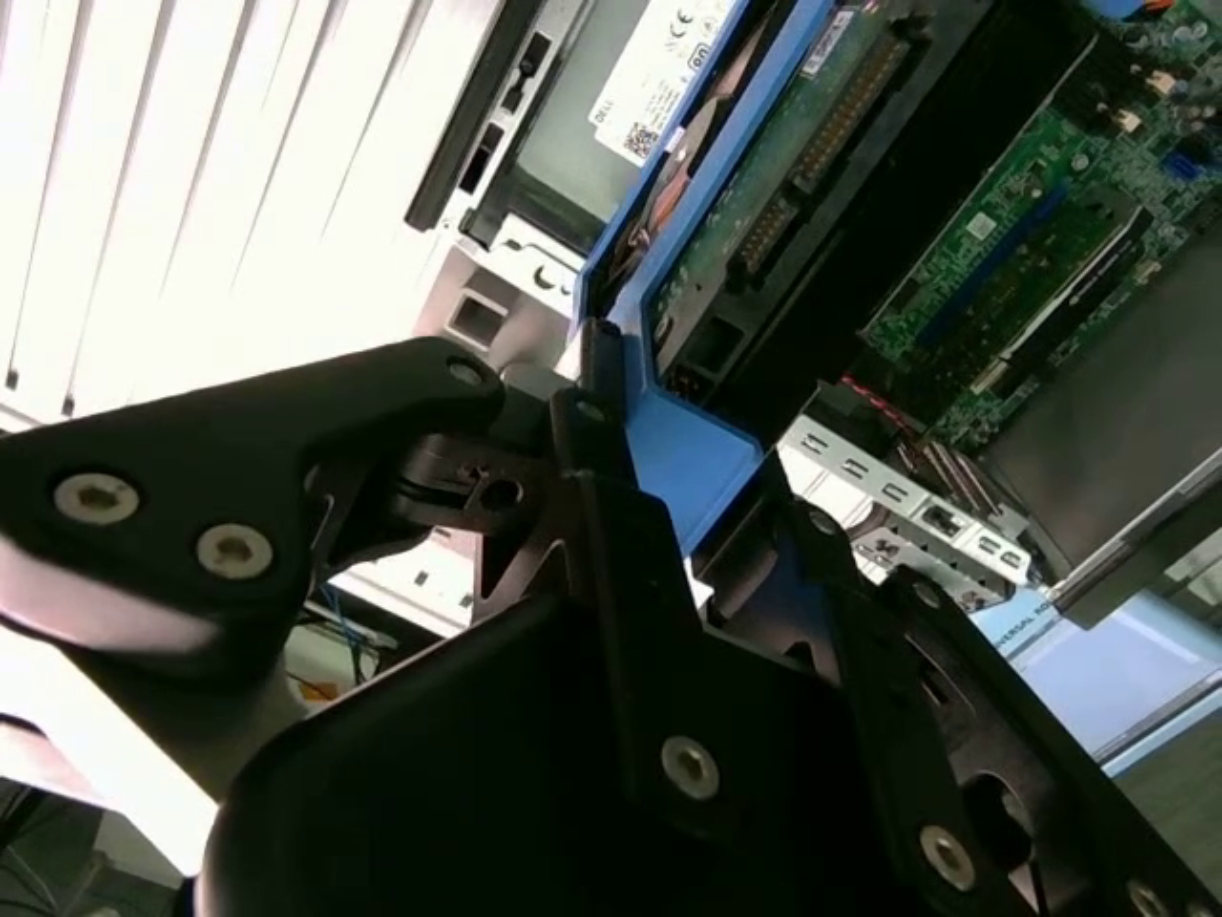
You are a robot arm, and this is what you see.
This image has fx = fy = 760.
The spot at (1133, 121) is 21 mm above the table.
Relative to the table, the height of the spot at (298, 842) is 419 mm.
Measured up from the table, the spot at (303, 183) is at 0 mm.
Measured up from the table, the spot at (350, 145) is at 0 mm.
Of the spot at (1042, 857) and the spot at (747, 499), the spot at (1042, 857) is higher.
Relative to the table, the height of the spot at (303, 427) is 377 mm.
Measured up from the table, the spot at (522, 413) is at 345 mm.
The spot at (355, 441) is 374 mm above the table.
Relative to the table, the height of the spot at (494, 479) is 358 mm.
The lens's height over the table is 450 mm.
